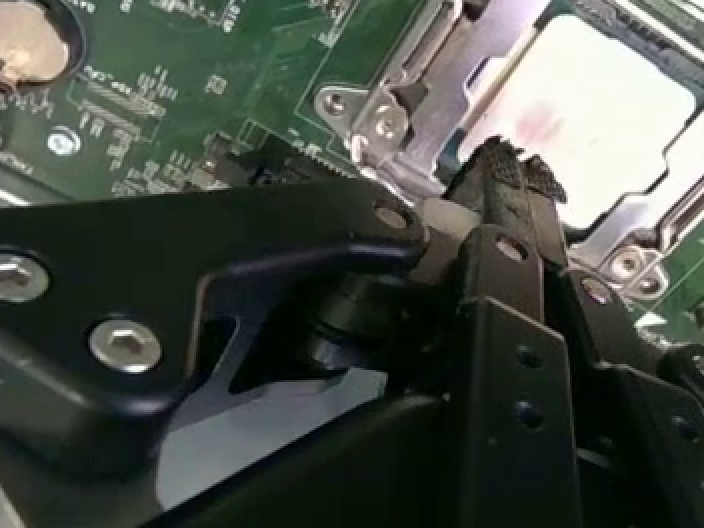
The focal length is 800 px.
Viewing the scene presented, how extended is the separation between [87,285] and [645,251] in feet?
0.485

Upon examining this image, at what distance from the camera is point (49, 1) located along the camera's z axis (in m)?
0.180

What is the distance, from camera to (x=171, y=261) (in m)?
0.086

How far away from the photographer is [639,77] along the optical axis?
0.161 m

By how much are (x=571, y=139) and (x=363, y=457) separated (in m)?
0.116

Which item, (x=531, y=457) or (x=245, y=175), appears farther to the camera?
(x=245, y=175)

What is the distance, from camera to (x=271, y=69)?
7.22 inches

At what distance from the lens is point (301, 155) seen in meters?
0.195

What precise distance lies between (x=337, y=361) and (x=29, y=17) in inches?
4.63

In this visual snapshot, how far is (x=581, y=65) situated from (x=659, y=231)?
5.0cm

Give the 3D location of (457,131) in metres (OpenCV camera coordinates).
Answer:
(0.024, -0.030, 0.176)

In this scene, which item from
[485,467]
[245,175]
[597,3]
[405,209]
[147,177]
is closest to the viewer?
[485,467]

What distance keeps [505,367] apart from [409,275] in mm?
27

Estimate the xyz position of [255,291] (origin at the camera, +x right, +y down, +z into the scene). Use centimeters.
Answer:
(-1.1, 0.3, 9.3)

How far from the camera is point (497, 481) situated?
7.1cm

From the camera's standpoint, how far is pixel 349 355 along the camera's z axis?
0.110 m

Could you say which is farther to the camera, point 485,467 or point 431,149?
point 431,149

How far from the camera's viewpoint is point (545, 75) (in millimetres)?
165

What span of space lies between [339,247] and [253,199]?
0.012 metres

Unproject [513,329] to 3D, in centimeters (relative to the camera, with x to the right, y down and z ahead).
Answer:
(1.9, 0.8, 9.4)

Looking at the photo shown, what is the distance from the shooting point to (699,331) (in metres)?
0.208

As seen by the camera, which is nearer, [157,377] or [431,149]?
[157,377]

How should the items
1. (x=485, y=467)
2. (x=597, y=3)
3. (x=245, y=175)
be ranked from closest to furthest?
(x=485, y=467)
(x=597, y=3)
(x=245, y=175)
